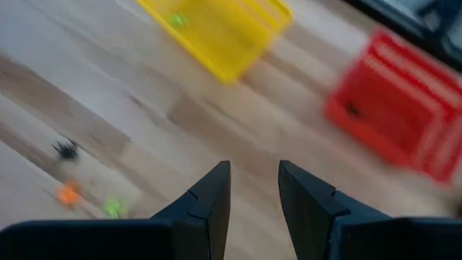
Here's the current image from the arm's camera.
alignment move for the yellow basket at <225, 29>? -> Left by 0.025 m, up by 0.073 m
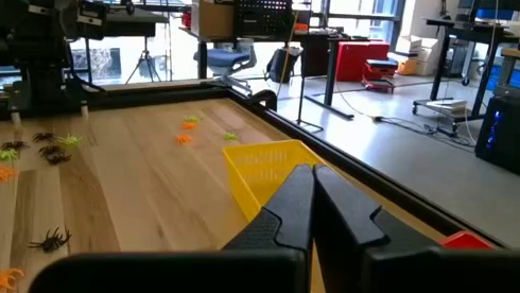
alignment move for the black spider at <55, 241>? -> Left by 0.235 m, down by 0.174 m
